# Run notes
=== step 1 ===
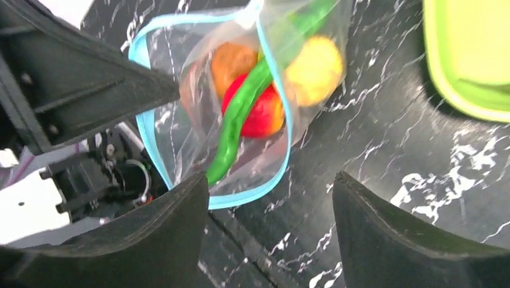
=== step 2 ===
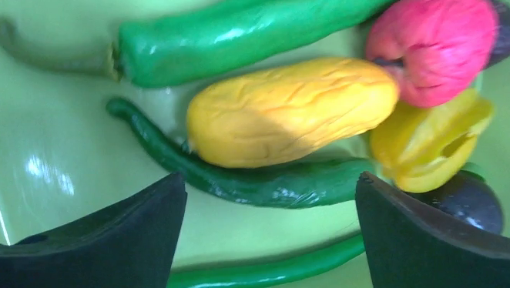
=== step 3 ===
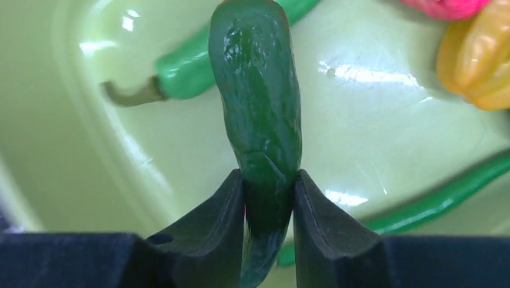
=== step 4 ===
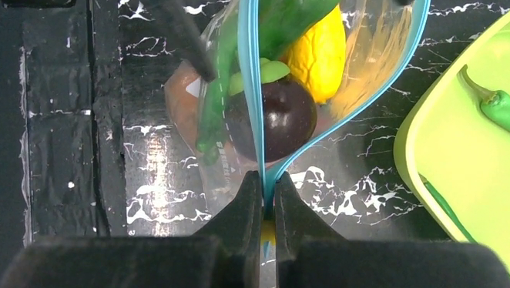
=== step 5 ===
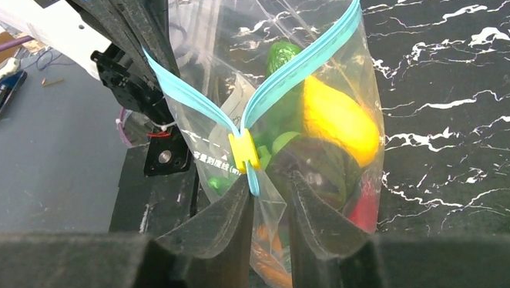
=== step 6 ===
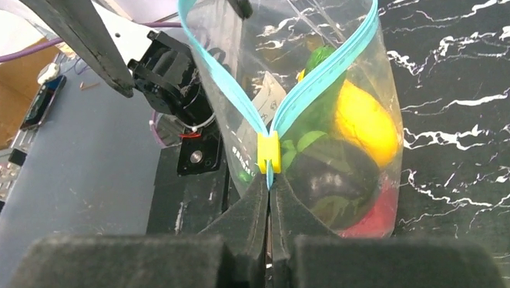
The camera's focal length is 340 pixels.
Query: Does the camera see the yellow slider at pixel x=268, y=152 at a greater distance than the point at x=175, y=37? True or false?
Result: false
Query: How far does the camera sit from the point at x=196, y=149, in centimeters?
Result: 50.5
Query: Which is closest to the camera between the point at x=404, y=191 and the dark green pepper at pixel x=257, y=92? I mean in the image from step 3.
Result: dark green pepper at pixel x=257, y=92
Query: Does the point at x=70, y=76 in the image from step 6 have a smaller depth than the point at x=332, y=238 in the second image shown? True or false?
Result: false
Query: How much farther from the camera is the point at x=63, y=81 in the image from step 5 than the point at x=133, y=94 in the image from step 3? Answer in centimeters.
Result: 47.8
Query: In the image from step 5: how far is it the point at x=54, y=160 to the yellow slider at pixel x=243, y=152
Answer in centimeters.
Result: 55.7
